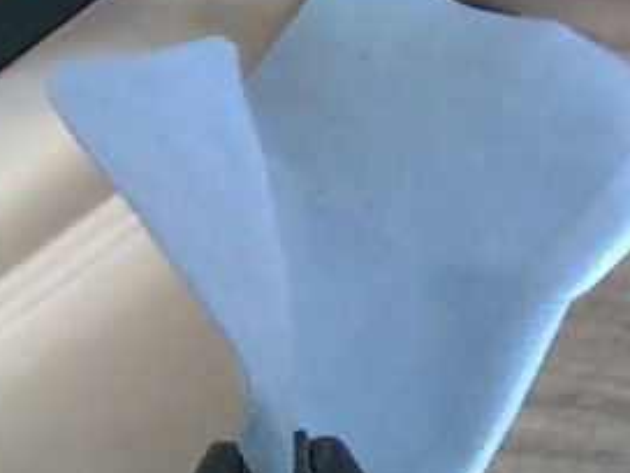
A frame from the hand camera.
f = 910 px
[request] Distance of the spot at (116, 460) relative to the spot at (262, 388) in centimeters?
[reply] Roughly 8.7 cm.
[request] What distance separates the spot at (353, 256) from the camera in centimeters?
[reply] Its depth is about 14.1 cm.
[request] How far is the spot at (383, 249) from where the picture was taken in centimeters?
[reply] Close to 14.2 cm.
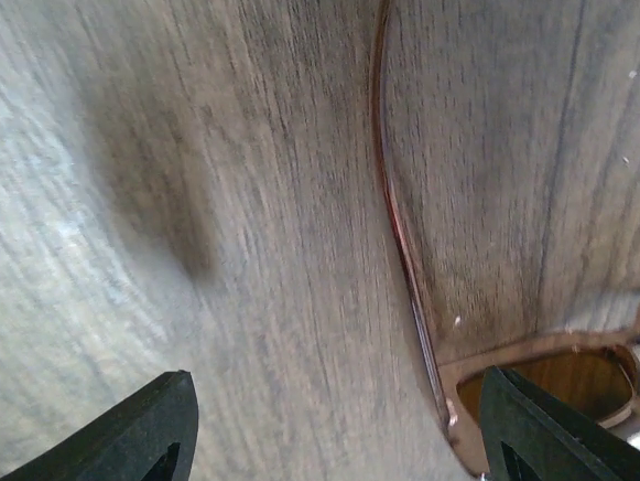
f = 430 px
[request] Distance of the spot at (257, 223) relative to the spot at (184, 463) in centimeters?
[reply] Roughly 5.4 cm.
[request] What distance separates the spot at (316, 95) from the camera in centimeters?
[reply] Its depth is about 9.2 cm.
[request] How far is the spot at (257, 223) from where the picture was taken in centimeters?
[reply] Close to 10.5 cm.
